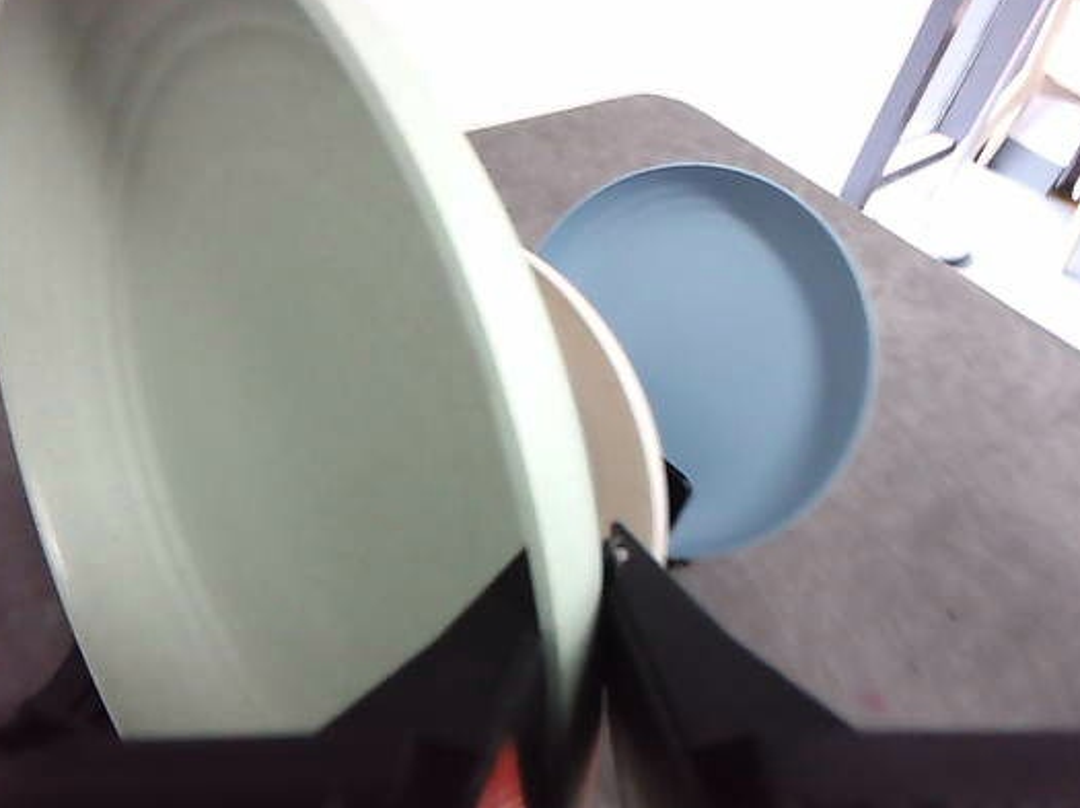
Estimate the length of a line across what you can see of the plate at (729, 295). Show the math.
True size ~ 19.3 cm
Edges: (658, 169), (806, 508)
Apparent size = sqrt((806 - 658)**2 + (508 - 169)**2) = 370 px
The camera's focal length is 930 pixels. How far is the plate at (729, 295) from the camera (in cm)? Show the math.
Depth = focal length * true size / apparent size = 930 * 19.3 / 370 = 48.5 cm
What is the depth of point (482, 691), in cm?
8.9
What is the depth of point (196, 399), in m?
0.22
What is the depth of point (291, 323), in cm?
18.2
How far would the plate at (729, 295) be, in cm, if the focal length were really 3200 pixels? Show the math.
Depth = focal length * true size / apparent size = 3200 * 19.3 / 370 = 166.9 cm
